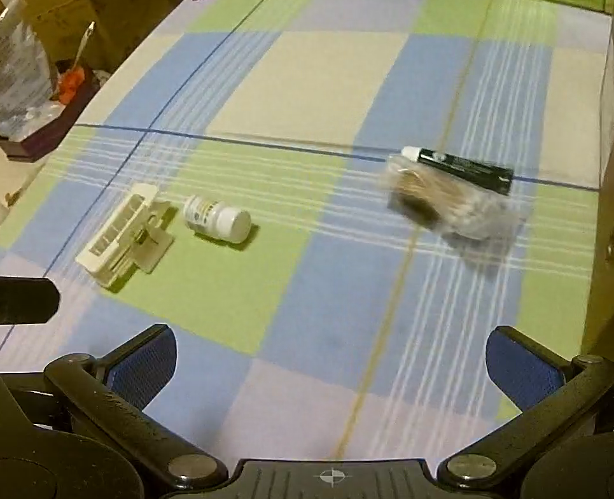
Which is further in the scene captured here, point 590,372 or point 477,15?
point 477,15

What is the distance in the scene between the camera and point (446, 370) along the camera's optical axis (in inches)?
10.05

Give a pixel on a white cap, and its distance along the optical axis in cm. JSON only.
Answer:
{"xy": [411, 153], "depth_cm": 34.2}

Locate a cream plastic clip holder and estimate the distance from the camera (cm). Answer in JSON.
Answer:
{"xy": [126, 243], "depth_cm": 34.4}

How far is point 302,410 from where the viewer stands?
10.34 inches

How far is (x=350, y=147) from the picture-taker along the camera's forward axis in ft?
1.22

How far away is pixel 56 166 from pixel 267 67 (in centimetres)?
25.5

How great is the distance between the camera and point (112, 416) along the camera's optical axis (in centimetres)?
7.0

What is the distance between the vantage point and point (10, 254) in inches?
16.01

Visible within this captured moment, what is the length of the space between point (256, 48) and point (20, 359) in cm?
39.4

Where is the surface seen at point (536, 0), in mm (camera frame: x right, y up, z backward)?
(253, 274, -433)

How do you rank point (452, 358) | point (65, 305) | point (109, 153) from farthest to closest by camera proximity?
point (109, 153)
point (65, 305)
point (452, 358)

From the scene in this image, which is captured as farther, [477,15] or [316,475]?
[477,15]

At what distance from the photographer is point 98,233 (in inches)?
13.69

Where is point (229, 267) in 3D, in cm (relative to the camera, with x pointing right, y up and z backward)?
(-5.5, -1.3, -33.5)

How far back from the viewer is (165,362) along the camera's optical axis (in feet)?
0.39

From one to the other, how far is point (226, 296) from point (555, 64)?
0.35 m

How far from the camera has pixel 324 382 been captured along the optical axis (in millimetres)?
270

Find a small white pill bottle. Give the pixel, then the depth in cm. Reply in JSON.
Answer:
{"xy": [217, 219], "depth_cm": 33.3}

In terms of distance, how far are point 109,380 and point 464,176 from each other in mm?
288
